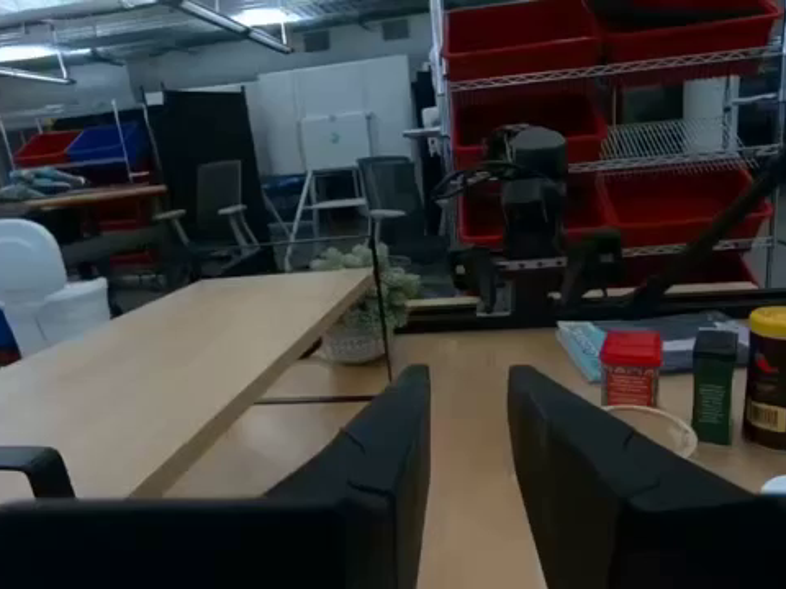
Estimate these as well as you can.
**you're the gripper. is the lid near (x=775, y=321) less than 0.2 meters from your fingertips?**
no

